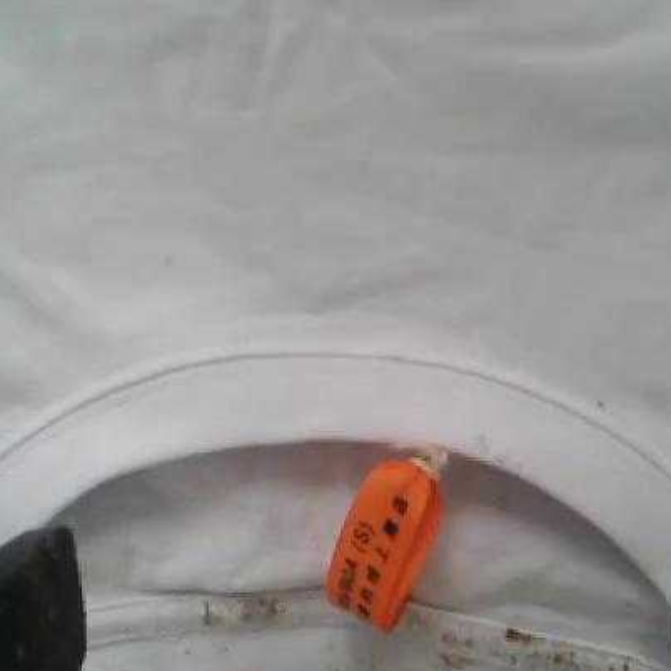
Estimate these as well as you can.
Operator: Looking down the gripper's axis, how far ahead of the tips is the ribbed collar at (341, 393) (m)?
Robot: 0.052 m.
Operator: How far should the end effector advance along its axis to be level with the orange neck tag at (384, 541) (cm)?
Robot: 3.1 cm.
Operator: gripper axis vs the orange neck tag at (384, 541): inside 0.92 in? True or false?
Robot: True.
